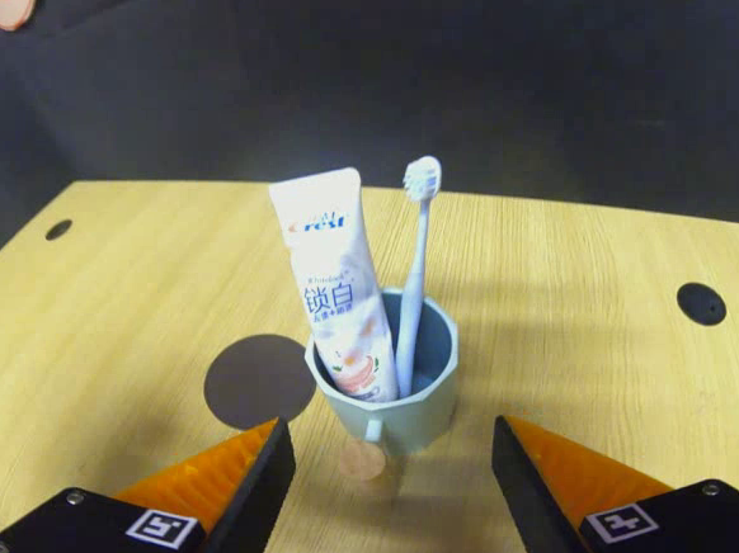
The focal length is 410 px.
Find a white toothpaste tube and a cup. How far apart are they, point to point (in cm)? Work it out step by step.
White toothpaste tube: at (315, 199), depth ≈ 17.5 cm
Cup: at (400, 424), depth ≈ 19.2 cm
Gap across the image ≈ 13.2 cm
Depth gap = 19.2 − 17.5 = 1.7 cm
Straight-line distance = √(gap across the image² + depth gap²) = √(13.2² + 1.7²) = 13.3 cm
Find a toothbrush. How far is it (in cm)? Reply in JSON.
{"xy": [423, 176], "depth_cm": 18.5}
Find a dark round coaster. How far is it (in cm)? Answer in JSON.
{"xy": [259, 383], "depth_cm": 29.4}
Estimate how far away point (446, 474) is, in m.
0.223
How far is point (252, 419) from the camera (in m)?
0.269
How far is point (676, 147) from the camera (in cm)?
30.4
